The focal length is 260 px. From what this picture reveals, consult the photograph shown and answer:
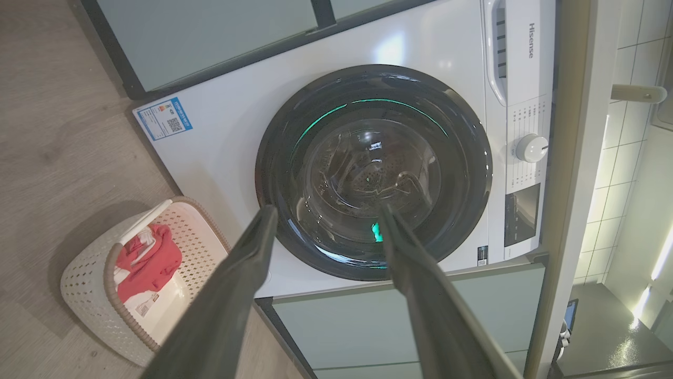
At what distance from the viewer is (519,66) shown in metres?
0.428

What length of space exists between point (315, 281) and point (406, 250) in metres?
0.701

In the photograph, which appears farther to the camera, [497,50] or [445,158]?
[445,158]

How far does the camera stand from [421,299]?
0.221 feet

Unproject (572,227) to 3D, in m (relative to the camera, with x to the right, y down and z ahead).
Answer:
(0.529, 0.100, 0.559)

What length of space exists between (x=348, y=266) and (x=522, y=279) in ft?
1.507

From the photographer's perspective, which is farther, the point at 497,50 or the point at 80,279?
the point at 497,50

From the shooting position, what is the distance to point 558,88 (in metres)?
0.465

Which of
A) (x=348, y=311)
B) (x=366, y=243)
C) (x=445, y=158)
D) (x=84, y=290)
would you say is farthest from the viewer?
(x=348, y=311)

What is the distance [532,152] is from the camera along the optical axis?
0.486 meters

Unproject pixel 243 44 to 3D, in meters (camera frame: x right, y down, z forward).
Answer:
(-0.167, -0.251, 0.464)

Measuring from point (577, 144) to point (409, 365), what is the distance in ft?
2.820

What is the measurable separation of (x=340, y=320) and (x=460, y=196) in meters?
0.549

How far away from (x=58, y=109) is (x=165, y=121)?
0.568 ft

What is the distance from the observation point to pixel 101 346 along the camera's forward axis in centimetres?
41.4

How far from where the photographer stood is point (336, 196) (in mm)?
605

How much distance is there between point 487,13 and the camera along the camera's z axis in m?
0.397

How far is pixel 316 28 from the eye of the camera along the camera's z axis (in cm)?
44.0

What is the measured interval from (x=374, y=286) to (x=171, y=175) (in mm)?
600

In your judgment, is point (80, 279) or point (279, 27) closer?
point (80, 279)

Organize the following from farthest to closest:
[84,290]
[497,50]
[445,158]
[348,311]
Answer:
[348,311]
[445,158]
[497,50]
[84,290]

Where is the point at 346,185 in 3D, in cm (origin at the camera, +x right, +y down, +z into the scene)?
(2.5, 0.5, 59.3)

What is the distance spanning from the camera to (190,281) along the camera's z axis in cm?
59.7
